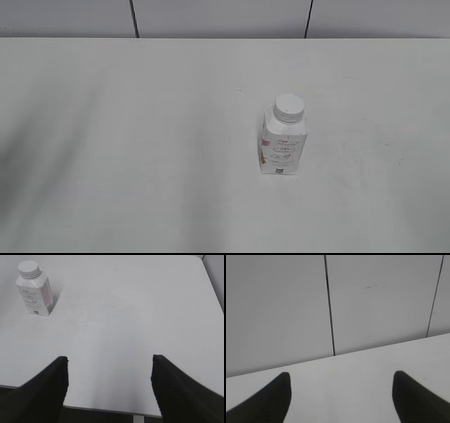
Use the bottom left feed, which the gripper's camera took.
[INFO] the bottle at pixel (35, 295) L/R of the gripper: Left
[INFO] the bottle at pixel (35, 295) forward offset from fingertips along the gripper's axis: 29.2 cm
